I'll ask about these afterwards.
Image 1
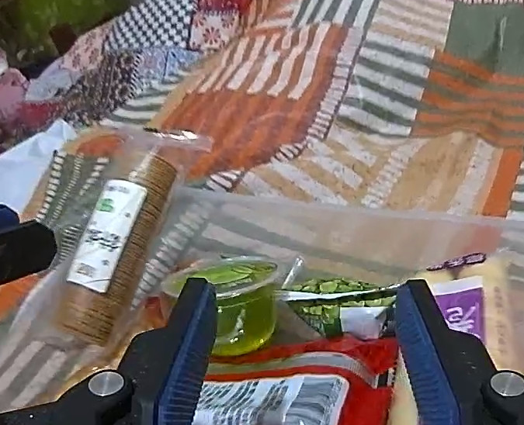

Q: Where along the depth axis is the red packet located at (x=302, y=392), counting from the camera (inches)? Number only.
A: 6.3
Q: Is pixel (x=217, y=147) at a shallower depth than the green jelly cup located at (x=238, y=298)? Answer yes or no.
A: No
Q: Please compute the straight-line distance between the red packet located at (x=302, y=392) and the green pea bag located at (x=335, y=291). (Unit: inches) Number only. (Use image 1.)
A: 2.6
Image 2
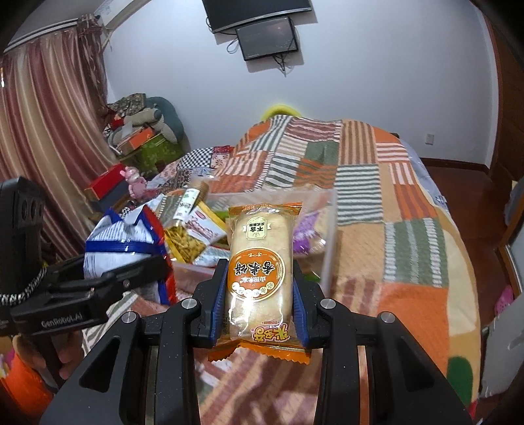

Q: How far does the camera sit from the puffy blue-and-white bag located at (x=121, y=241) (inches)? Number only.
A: 5.3
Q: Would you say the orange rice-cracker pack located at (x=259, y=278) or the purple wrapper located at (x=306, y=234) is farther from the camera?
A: purple wrapper
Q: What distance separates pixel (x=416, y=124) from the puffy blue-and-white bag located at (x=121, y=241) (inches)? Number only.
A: 72.6
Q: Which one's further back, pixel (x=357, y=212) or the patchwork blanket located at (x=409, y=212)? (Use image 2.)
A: pixel (x=357, y=212)
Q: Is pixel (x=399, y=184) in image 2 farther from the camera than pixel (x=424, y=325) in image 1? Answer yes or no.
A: Yes
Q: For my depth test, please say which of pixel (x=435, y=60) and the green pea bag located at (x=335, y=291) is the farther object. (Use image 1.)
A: pixel (x=435, y=60)
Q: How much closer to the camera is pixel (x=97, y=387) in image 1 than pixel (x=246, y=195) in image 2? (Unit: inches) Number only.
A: 9.3
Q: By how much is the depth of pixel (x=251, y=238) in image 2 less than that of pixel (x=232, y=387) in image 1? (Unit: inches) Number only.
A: 2.3
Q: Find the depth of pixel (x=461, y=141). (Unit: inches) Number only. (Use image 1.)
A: 15.7
